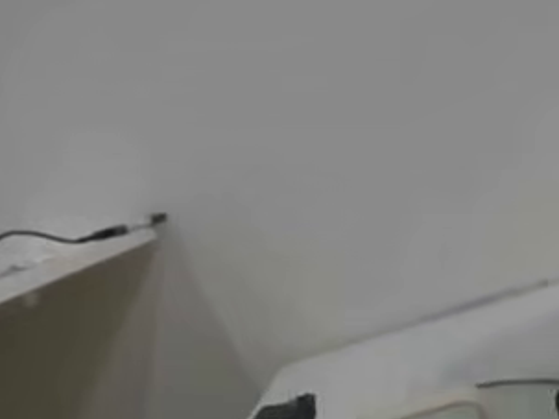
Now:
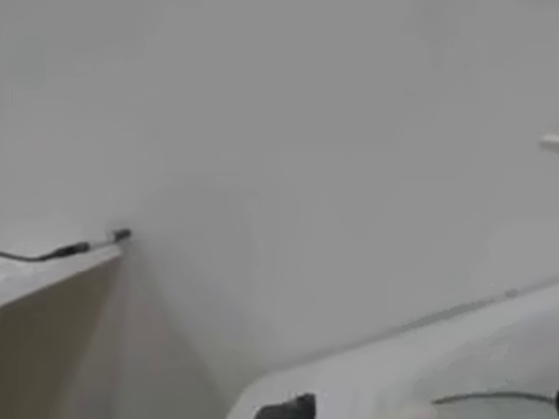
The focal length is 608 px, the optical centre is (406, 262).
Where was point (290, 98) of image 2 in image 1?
[326, 85]
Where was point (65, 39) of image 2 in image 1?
[106, 25]
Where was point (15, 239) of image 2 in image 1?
[54, 222]
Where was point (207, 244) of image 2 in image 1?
[241, 230]
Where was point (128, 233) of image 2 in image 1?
[163, 217]
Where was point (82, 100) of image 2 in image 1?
[121, 86]
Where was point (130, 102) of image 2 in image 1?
[167, 88]
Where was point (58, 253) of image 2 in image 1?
[96, 236]
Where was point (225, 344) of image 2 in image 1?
[257, 329]
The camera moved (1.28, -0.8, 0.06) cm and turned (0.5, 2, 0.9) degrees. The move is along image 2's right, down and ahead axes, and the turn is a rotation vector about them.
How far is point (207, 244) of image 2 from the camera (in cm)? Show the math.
Match in image 1: (241, 230)
Lens distortion: small
With the camera's turn undone = (241, 230) rotated by (-0.5, -2, -0.9) degrees = (218, 238)
Parallax in x = 218 − 207 = 11 px
Pixels from centre = 218 − 406 = -188 px
Depth = (focal length × move right − pixels from centre × move ahead) / parallax = (608 × 1.28 − (-188) × 0.06) / 11 = (778.24 − (-11.28)) / 11 = 789.52 / 11 = 71.8 cm
